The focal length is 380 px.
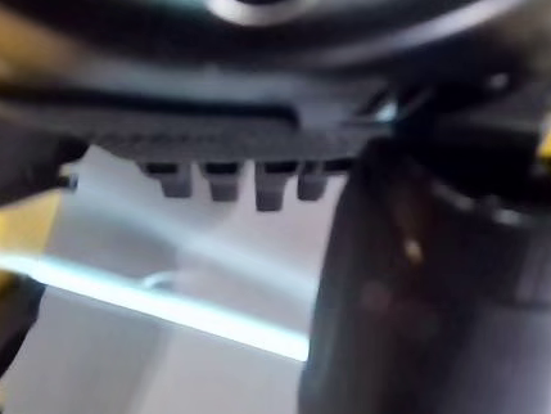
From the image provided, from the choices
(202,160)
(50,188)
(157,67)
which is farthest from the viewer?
(50,188)

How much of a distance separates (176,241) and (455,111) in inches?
20.99

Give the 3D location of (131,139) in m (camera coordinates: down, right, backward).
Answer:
(-0.011, -0.024, -0.062)

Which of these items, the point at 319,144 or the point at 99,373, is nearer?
the point at 319,144

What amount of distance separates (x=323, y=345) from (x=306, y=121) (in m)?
0.037

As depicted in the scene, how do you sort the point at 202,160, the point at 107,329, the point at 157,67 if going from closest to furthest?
the point at 157,67 < the point at 202,160 < the point at 107,329

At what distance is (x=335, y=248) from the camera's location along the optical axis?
0.064 meters

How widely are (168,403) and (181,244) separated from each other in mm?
262

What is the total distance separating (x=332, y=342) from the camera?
0.206 feet

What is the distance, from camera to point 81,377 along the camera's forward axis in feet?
1.833

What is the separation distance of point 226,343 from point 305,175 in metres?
0.530

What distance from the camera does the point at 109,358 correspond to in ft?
1.834

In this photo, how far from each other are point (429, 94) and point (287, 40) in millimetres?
21

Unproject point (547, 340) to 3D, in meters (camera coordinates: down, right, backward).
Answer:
(0.016, 0.032, -0.047)

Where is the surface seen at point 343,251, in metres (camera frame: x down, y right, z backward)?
(0.007, 0.011, -0.061)

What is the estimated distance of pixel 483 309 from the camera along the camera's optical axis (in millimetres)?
47

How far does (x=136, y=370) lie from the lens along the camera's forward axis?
1.855ft

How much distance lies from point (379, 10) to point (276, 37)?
0.011 metres

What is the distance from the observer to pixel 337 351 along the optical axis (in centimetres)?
6.2

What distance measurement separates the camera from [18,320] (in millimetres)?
347

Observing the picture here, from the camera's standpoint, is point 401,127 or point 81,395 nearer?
point 401,127

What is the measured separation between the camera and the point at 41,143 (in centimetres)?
26.3
